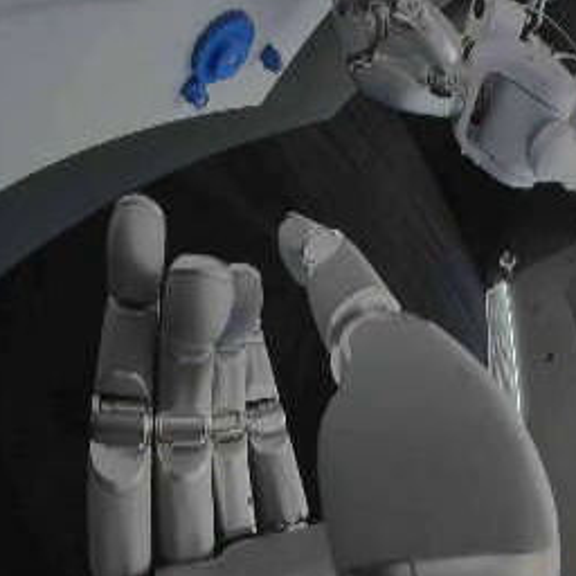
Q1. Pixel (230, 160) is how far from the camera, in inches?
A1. Looks like 35.7 inches.

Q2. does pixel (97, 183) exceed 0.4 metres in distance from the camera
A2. No.

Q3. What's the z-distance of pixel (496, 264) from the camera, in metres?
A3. About 2.450 metres.

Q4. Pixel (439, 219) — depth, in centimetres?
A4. Close to 234.7 centimetres.

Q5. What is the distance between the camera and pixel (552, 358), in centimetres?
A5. It's roughly 140.1 centimetres from the lens.

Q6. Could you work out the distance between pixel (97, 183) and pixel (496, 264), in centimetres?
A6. Close to 305.5 centimetres.

